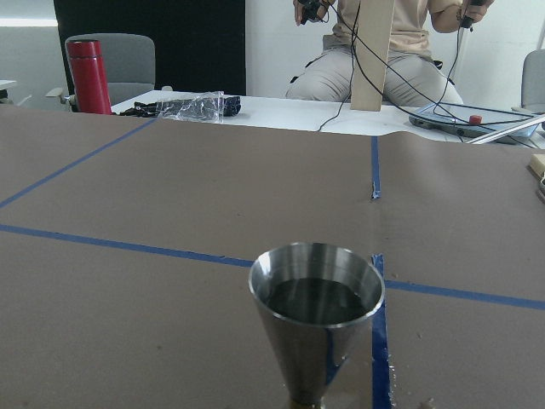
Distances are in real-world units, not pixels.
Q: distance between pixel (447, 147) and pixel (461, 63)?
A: I get 2002 mm.
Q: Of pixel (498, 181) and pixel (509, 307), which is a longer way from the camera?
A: Pixel (498, 181), by depth.
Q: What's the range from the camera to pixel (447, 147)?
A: Maybe 623 mm.
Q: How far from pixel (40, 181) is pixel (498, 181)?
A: It comes to 580 mm.
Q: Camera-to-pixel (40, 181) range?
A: I'd estimate 490 mm.
